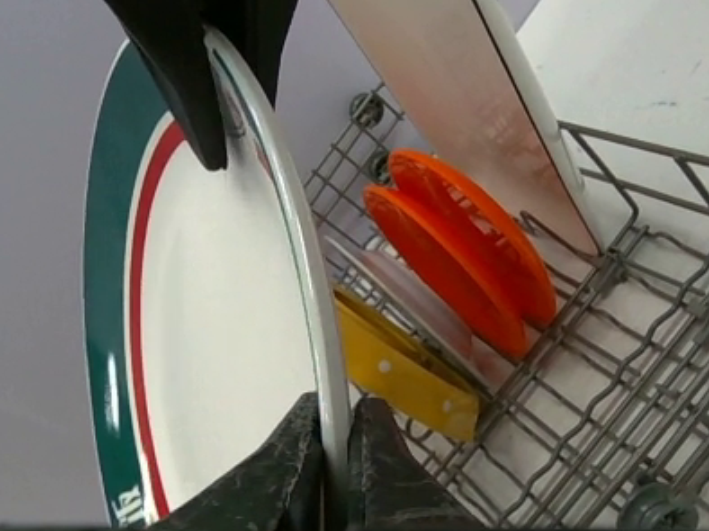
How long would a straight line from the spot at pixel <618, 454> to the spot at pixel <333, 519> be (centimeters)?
32.0 centimeters
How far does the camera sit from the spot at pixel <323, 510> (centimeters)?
10.9 centimeters
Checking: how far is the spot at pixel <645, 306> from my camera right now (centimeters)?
42.8 centimeters
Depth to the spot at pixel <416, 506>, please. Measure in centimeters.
8.3 centimeters
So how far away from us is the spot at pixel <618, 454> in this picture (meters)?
0.387 meters
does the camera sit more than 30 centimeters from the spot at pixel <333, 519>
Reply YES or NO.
NO
